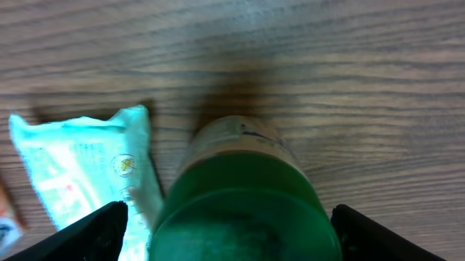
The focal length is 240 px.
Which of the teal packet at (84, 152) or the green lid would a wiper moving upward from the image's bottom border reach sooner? The green lid
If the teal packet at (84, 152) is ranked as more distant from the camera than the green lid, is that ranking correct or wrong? Correct
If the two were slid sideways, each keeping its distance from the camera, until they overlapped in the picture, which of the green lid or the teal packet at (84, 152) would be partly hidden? The teal packet
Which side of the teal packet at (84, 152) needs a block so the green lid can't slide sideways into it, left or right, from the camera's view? Right
